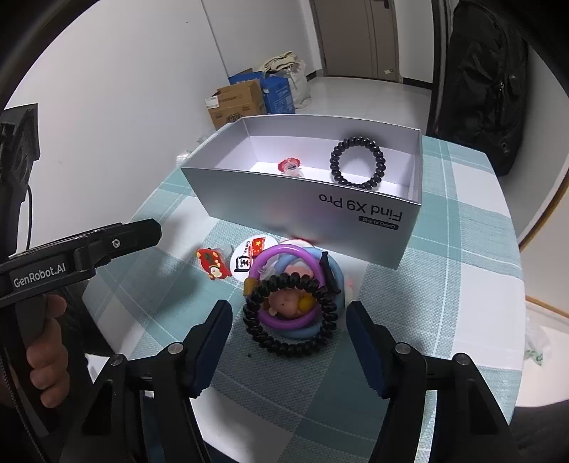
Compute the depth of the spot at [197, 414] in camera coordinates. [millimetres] I'd say 105 millimetres.
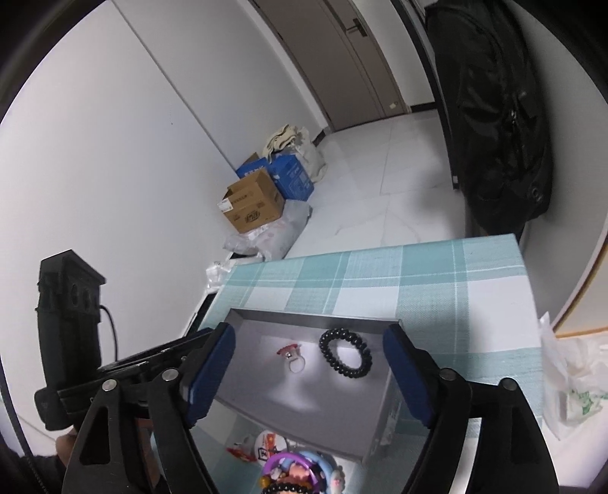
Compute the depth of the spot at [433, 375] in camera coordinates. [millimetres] I'd say 69 millimetres.
